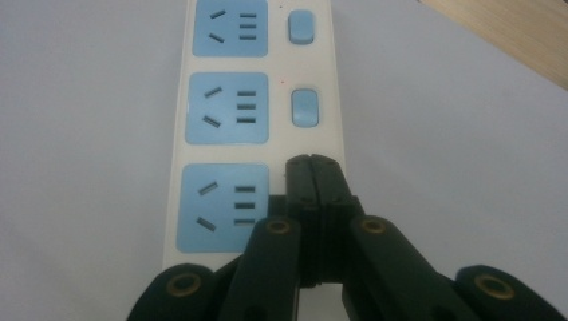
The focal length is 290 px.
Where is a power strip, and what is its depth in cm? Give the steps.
Location: (259, 126)
Endpoints: (176, 129), (342, 140)
Apparent span = √((342 - 176)² + (140 - 129)²) = 166 px
Actual span ≈ 7.0 cm
Distance = focal length × actual span / apparent span = 290 × 7.0 / 166 = 12.2 cm
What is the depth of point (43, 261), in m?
0.131
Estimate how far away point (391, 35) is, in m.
0.177
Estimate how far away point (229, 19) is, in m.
0.139
